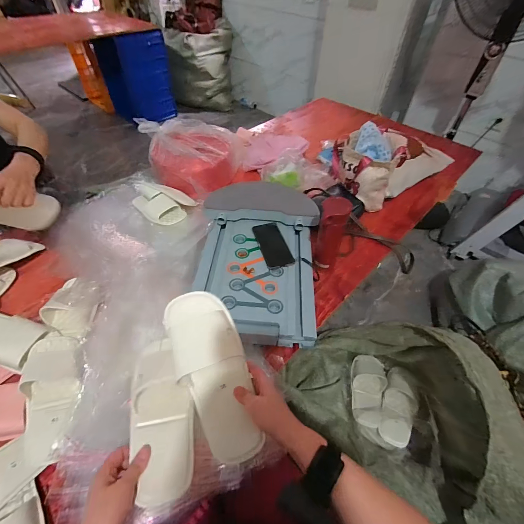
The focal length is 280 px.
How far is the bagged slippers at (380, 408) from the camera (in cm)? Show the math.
Edge pixels: (378, 359), (378, 445)
True size parallel to the image plane ≈ 28.0 cm
Apparent size = 445 - 359 = 86 px
Distance from the camera = focal length * true size / apparent size = 280 * 28.0 / 86 = 91.2 cm
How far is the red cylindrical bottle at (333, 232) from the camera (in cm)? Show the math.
Edge pixels: (339, 196), (321, 268)
True size parallel to the image plane ≈ 19.5 cm
Apparent size = sqrt((339 - 321)^2 + (268 - 196)^2) = 74 px
Distance from the camera = focal length * true size / apparent size = 280 * 19.5 / 74 = 73.8 cm
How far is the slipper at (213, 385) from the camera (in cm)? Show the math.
Edge pixels: (192, 292), (236, 463)
True size parallel to the image plane ≈ 30.1 cm
Apparent size = sqrt((236 - 192)^2 + (463 - 292)^2) = 177 px
Distance from the camera = focal length * true size / apparent size = 280 * 30.1 / 177 = 47.6 cm
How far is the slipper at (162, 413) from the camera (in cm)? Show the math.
Edge pixels: (162, 339), (161, 507)
True size parallel to the image plane ≈ 29.6 cm
Apparent size = sqrt((162 - 161)^2 + (507 - 339)^2) = 168 px
Distance from the camera = focal length * true size / apparent size = 280 * 29.6 / 168 = 49.3 cm
